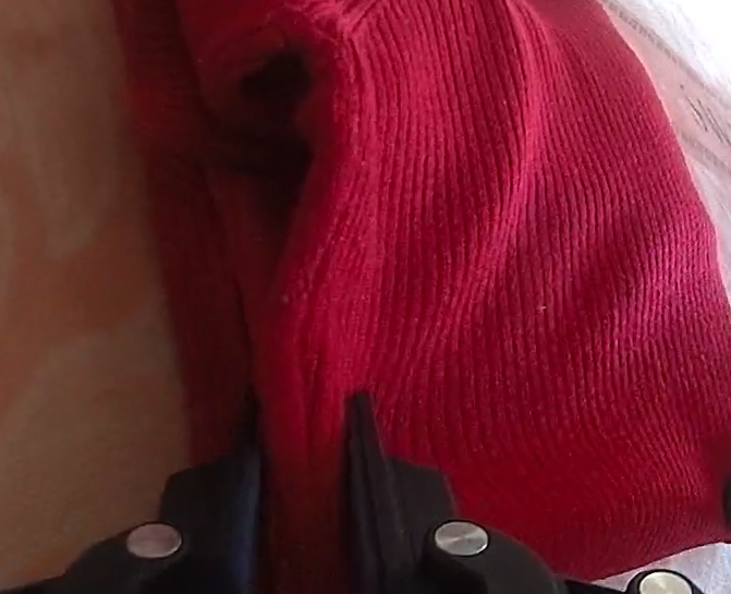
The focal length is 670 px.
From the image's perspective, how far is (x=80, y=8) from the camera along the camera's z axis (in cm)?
15.1

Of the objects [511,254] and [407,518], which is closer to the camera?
[407,518]

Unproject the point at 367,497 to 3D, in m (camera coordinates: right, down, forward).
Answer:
(0.001, 0.029, 0.094)

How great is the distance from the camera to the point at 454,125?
6.24 inches

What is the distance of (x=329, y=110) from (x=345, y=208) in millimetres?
20

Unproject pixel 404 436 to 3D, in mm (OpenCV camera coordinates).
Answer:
(8, 28, 132)

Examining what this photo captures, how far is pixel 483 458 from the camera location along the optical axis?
14.3 centimetres

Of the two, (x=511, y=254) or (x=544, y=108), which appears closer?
(x=511, y=254)

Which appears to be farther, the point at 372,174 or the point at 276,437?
the point at 372,174

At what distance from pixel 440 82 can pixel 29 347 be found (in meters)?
0.115

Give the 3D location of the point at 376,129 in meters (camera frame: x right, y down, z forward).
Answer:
(0.003, -0.035, 0.136)

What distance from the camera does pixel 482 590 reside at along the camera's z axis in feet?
0.246

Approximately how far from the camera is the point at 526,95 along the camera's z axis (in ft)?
0.597

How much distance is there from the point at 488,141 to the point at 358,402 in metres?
0.083

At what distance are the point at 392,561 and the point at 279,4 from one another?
104 millimetres

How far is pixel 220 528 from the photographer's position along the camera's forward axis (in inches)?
3.24

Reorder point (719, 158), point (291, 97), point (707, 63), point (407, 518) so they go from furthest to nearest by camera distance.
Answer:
point (707, 63), point (719, 158), point (291, 97), point (407, 518)

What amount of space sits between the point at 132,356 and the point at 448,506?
0.230 feet

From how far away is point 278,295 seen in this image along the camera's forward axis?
116 mm

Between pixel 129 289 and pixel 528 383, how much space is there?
9.3cm

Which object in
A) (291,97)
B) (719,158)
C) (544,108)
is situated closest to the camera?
(291,97)

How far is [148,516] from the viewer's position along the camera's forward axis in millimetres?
116

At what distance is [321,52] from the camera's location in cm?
12.5
